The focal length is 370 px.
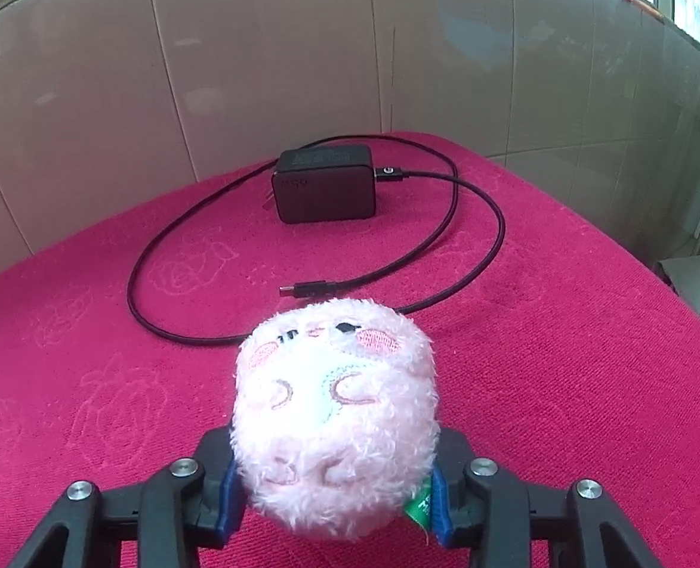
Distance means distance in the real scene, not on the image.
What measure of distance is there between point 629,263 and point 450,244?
0.421ft

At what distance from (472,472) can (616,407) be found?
4.21 inches

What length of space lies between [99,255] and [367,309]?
0.855 feet

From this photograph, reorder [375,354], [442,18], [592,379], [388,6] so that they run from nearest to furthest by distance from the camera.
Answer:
[375,354], [592,379], [388,6], [442,18]

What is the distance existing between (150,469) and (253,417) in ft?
0.29

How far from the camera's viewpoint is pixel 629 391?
13.3 cm

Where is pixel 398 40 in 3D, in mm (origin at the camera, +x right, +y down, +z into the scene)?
(53, -253, 319)

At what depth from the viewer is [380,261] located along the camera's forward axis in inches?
8.43

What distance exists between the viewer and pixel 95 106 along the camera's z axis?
0.783ft

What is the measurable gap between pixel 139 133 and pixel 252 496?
31.9 cm

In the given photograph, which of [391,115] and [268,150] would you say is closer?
[268,150]

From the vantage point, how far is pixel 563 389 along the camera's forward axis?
14.0 cm

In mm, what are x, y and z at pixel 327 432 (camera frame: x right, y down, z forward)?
(-5, 32, 76)

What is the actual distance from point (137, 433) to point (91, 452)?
0.096ft

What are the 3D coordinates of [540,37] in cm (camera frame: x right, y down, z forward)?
(26.2, -33.8, 37.0)

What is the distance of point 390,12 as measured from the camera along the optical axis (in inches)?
11.66

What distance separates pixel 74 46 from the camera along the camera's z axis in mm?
196

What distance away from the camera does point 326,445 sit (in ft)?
0.24

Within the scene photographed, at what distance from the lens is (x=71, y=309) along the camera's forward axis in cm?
20.9

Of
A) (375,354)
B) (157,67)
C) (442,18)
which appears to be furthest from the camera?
(442,18)

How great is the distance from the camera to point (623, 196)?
2.276ft

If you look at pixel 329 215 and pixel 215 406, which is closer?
pixel 215 406

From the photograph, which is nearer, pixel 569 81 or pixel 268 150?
pixel 268 150
